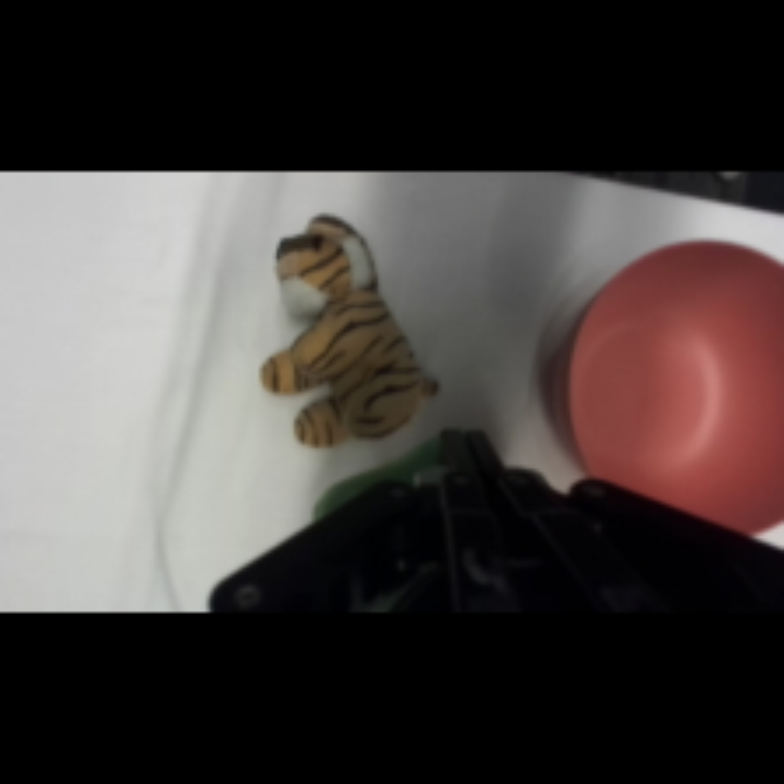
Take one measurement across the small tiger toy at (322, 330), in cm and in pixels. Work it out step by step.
Real size ≈ 12.7 cm
Edge pixels: (280, 246), (377, 440)
Size in pixels = √((377 - 280)² + (440 - 246)²) = 217 px
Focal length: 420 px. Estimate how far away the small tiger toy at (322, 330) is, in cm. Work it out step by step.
Depth = focal length · real size / size in pixels = 420 · 12.7 / 217 = 24.6 cm
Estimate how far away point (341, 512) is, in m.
0.108
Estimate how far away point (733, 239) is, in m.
0.316
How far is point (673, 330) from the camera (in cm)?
30.5
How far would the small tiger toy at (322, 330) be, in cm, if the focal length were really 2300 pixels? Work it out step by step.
Depth = focal length · real size / size in pixels = 2300 · 12.7 / 217 = 134.6 cm
